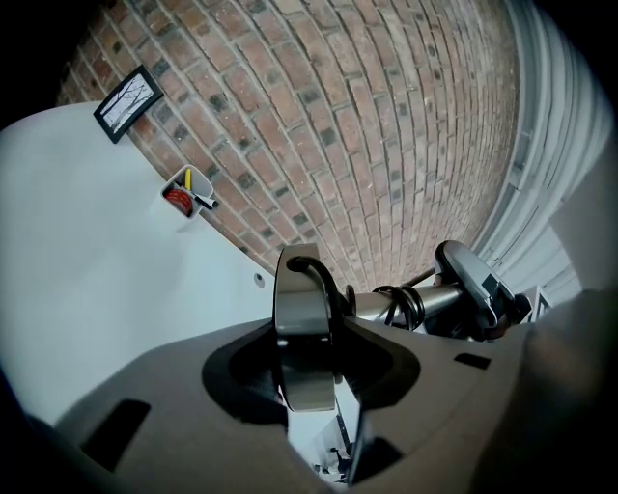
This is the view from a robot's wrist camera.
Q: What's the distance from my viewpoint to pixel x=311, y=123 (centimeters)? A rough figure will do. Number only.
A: 27
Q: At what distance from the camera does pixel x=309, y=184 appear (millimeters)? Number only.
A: 386
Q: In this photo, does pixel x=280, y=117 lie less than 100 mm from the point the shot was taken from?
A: no
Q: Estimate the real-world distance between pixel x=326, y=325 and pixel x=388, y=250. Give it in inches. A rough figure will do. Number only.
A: 29
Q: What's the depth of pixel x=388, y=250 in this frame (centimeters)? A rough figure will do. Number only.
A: 71
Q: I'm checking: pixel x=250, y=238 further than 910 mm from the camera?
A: no
